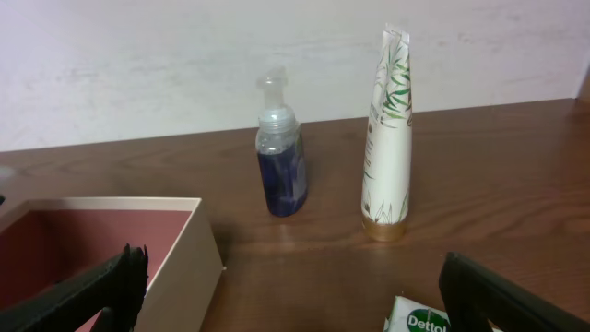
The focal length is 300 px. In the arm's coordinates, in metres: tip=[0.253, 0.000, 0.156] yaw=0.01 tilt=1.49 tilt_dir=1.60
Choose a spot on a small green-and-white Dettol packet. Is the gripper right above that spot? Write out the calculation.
Small green-and-white Dettol packet: at (415, 317)
Going straight down, the gripper lands: below the picture
Error right in the picture ≈ 0.069 m
Error up in the picture ≈ 0.069 m
Picture right, in the arm's axes = (cos(yaw), sin(yaw)) = (cos(0.01), sin(0.01)) = (1.000, 0.010)
Picture up, in the arm's axes = (-sin(yaw), cos(yaw)) = (-0.010, 1.000)
Move = error right × picture right + error up × picture up = 0.069 × (1.000, 0.010) + 0.069 × (-0.010, 1.000) = (0.068, 0.070) m
New position = tip + move = (0.253, 0.000) + (0.068, 0.070) = (0.321, 0.070) m
Distance to move = √(0.068² + 0.070²) = 0.098 m
Lined up (within 0.02 m)? 0.098 ≥ 0.02, so no
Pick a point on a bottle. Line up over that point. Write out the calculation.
Bottle: at (279, 142)
Going straight down, the gripper lands: below the picture
Error right in the picture ≈ -0.026 m
Error up in the picture ≈ 0.230 m
Picture right, in the arm's axes = (cos(yaw), sin(yaw)) = (cos(0.01), sin(0.01)) = (1.000, 0.010)
Picture up, in the arm's axes = (-sin(yaw), cos(yaw)) = (-0.010, 1.000)
Move = error right × picture right + error up × picture up = -0.026 × (1.000, 0.010) + 0.230 × (-0.010, 1.000) = (-0.028, 0.230) m
New position = tip + move = (0.253, 0.000) + (-0.028, 0.230) = (0.225, 0.230) m
Distance to move = √((-0.028)² + 0.230²) = 0.232 m
Lined up before moving (within 0.02 m)? 0.232 ≥ 0.02, so no
